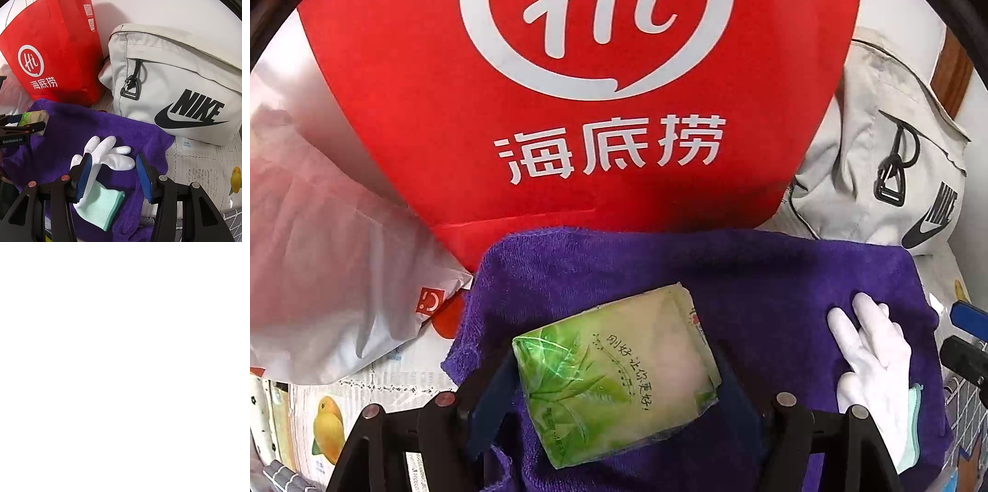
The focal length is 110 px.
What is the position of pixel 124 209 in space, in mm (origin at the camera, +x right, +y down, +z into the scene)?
(8, 129, 131)

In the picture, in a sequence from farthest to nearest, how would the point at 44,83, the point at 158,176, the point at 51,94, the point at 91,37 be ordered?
the point at 51,94 → the point at 44,83 → the point at 91,37 → the point at 158,176

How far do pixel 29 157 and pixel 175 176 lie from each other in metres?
0.30

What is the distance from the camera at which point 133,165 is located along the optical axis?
17.0 cm

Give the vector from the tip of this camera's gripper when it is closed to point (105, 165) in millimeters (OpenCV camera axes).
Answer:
(-20, 33, 54)

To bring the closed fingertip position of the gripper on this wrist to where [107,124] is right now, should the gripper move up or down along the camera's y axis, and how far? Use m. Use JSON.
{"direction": "up", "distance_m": 0.036}

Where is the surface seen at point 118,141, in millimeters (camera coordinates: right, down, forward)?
(-4, 36, 200)

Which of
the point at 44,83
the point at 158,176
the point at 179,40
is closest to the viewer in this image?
the point at 158,176

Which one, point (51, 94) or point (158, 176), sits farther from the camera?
point (51, 94)

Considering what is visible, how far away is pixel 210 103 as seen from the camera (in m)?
0.14

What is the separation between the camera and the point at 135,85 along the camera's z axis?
172 mm

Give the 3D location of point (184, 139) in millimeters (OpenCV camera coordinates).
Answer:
(129, 36, 203)

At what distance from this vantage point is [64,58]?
0.16 m

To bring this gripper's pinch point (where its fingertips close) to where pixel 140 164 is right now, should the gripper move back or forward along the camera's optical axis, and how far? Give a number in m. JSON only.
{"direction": "back", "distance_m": 0.026}

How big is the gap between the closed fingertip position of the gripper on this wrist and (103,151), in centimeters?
4.4

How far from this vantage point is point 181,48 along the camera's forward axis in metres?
0.12

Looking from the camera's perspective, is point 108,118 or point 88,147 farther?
point 108,118

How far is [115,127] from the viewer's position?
20.5 centimetres

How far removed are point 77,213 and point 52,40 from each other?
284mm

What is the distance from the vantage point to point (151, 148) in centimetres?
16.5

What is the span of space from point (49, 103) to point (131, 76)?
0.21 metres

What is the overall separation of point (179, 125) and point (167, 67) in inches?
3.68

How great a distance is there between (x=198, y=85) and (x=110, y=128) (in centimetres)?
16.5

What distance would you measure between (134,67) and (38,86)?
229 mm

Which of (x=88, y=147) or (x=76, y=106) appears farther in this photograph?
(x=76, y=106)

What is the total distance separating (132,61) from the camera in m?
0.16

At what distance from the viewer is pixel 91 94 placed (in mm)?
236
